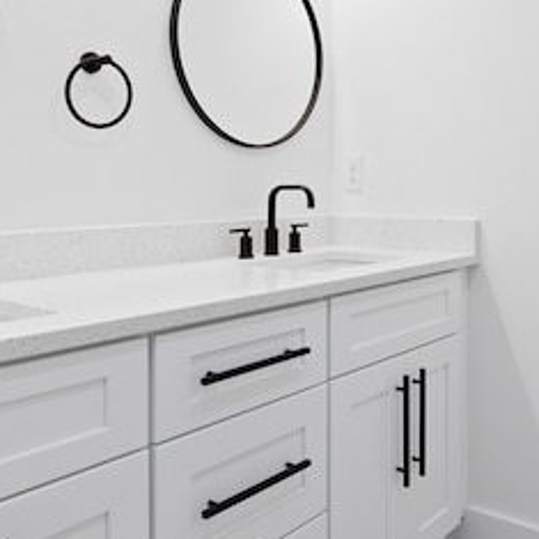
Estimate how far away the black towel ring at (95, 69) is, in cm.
172.9
